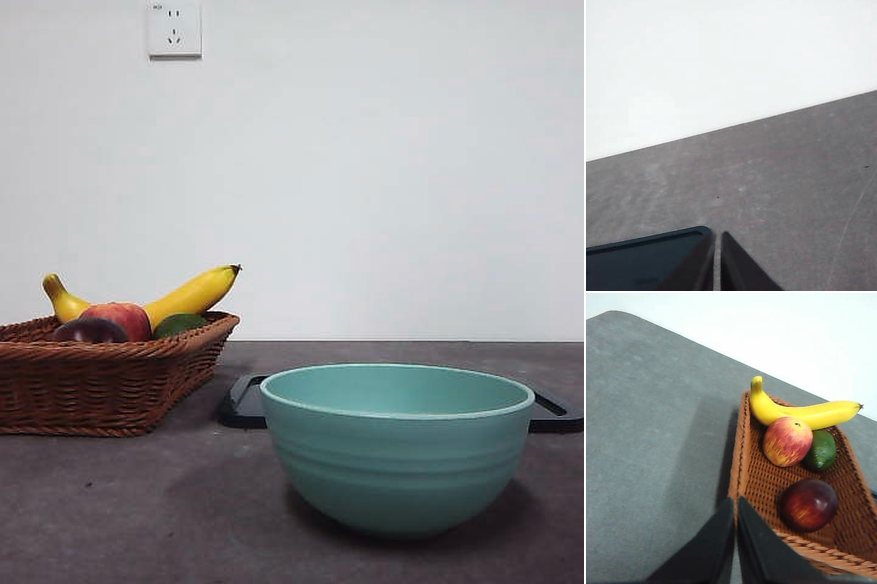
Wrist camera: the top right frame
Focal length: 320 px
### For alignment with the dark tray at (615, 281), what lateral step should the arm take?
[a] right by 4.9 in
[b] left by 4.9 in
[b] left by 4.9 in

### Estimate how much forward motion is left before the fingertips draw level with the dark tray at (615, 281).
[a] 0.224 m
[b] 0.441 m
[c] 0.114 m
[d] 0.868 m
[a] 0.224 m

